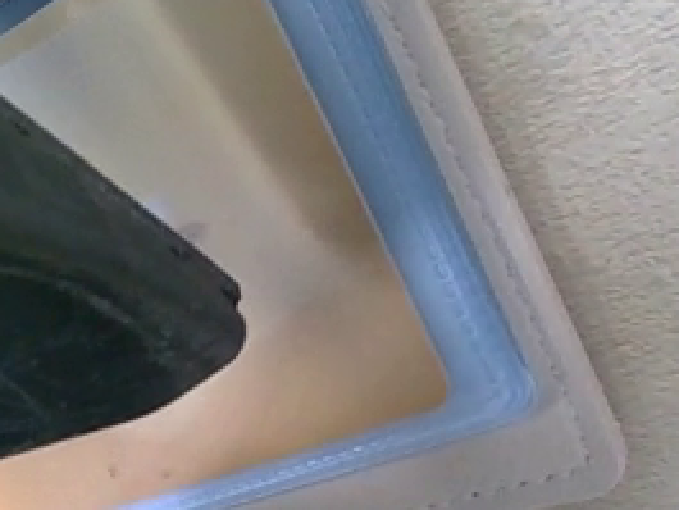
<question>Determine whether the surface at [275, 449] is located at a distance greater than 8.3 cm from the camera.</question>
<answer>Yes.</answer>
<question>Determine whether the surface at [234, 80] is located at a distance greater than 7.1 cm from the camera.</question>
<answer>Yes.</answer>
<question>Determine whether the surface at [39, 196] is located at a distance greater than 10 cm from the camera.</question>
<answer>No.</answer>
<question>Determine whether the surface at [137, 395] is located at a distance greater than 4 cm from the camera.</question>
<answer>Yes.</answer>
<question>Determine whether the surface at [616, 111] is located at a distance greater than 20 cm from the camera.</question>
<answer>No.</answer>
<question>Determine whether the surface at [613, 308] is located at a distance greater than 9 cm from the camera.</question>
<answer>Yes.</answer>
